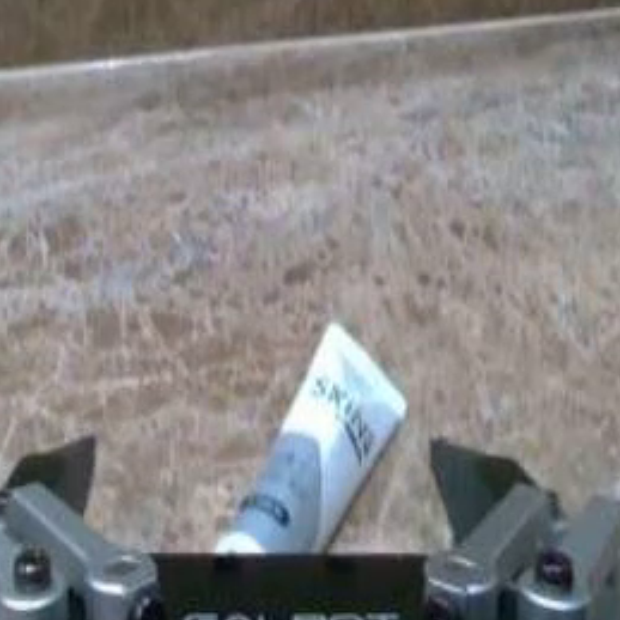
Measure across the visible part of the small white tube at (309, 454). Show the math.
Real span ≈ 2.9 cm
Edges: (278, 439), (363, 482)
Span in the image = √((363 - 278)² + (482 - 439)²) = 95 px
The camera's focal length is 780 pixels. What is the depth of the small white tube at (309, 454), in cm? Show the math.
Depth = focal length × real span / span in the image = 780 × 2.9 / 95 = 23.8 cm
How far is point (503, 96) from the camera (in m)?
0.418
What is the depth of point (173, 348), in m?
0.288
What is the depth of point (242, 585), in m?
0.143
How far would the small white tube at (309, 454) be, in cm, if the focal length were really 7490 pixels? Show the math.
Depth = focal length × real span / span in the image = 7490 × 2.9 / 95 = 228.6 cm
